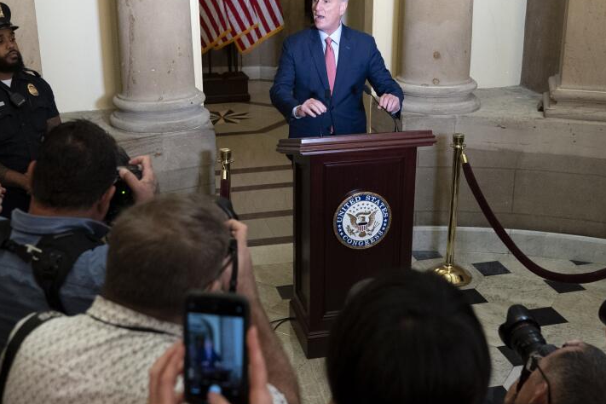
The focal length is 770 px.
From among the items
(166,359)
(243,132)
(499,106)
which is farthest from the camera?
(243,132)

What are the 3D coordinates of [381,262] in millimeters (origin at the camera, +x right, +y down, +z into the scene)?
(446, 341, 4402)

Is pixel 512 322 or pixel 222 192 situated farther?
pixel 222 192

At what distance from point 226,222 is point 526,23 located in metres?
5.15

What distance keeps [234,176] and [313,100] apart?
3012 millimetres

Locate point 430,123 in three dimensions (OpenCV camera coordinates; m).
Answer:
(0.96, -0.59, 5.76)

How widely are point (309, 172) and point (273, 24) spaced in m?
5.78

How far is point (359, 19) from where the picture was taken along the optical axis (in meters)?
8.64

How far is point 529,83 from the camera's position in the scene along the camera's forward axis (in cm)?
633

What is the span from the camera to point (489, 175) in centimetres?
584

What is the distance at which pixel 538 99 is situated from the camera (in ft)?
19.9

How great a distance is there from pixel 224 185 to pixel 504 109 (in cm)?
250

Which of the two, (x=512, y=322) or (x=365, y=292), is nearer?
(x=365, y=292)

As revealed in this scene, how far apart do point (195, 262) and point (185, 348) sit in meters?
0.35

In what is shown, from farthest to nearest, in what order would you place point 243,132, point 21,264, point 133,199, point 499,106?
point 243,132 → point 499,106 → point 133,199 → point 21,264

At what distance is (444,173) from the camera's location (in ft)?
19.1

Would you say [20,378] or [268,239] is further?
[268,239]

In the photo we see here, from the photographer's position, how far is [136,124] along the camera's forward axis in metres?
5.34

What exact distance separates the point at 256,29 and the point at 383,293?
27.8 feet

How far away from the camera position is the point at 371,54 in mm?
4916

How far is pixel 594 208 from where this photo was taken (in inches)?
226

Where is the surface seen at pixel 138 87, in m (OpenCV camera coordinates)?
(-1.15, -0.80, 5.36)

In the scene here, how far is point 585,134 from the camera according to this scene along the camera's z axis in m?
5.59
